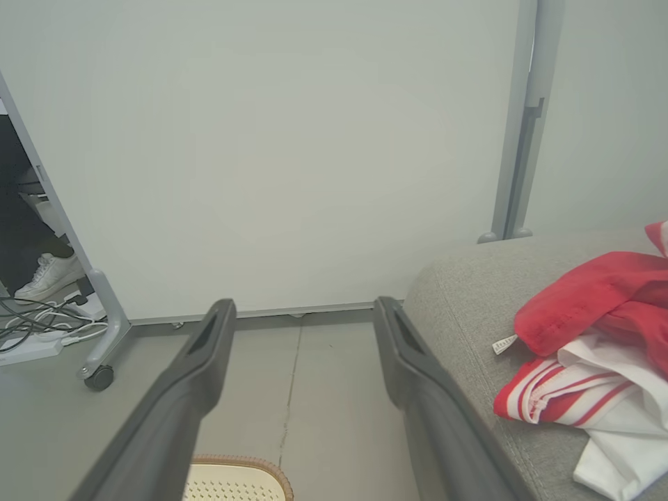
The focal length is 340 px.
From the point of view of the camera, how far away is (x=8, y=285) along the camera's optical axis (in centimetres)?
117.4

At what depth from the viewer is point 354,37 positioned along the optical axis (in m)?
0.635

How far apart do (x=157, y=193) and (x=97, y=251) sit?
0.241 meters

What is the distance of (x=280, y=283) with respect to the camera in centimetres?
86.0

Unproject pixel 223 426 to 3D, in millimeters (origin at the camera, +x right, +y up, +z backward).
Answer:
(-230, -368, -664)

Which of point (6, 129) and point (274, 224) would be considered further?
point (6, 129)

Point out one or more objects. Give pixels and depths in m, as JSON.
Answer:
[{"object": "clothing", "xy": [620, 347], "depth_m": 0.248}]

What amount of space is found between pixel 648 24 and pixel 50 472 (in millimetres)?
1390

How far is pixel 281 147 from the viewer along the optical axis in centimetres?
71.1

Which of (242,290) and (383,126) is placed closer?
(383,126)

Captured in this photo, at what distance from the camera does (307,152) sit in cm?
71.9

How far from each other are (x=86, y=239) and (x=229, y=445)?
1.966 feet

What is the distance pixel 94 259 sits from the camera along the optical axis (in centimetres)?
81.0

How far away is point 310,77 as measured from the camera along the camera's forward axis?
660 millimetres

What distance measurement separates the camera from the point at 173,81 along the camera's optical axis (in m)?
0.646

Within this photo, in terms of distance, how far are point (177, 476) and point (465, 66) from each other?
76.1cm

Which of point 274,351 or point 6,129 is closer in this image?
point 274,351

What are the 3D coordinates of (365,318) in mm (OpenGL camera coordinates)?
(88, -193, -964)
